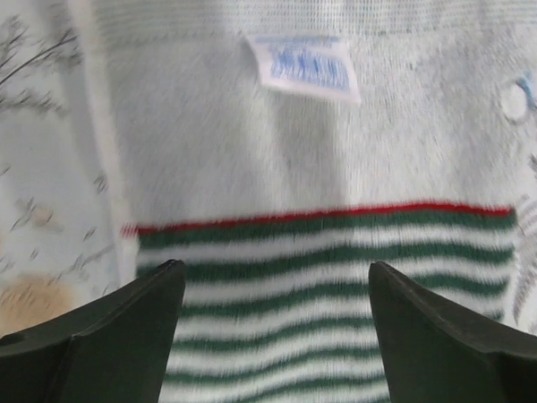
Input: The small white care label: still ahead of the fingertips after they advance 100 millimetres in the direction they face?
a) Yes
b) No
Output: b)
Input: How far do the fingertips need to slide left or right to match up with the towel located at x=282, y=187, in millimetres?
Output: right: 2 millimetres
Input: how much further forward from the fingertips to the towel
a) 23 millimetres
b) 11 millimetres
c) 46 millimetres
Output: c)
Input: What left-right shift would put the TCP in line with the small white care label, in millimetres?
Output: right: 12 millimetres
